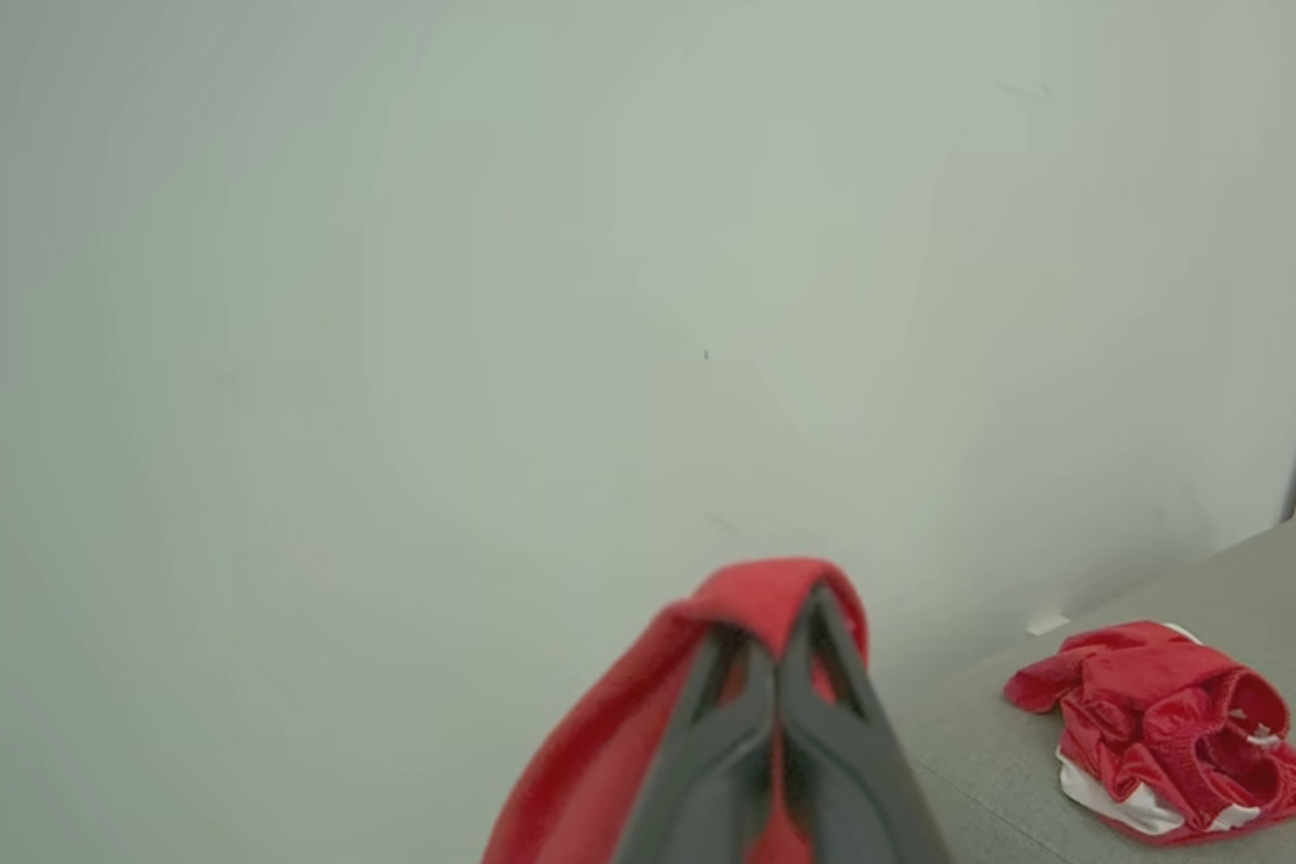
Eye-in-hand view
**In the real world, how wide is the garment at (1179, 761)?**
Close to 6.0 inches.

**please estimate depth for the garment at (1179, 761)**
Looks like 20.1 inches.

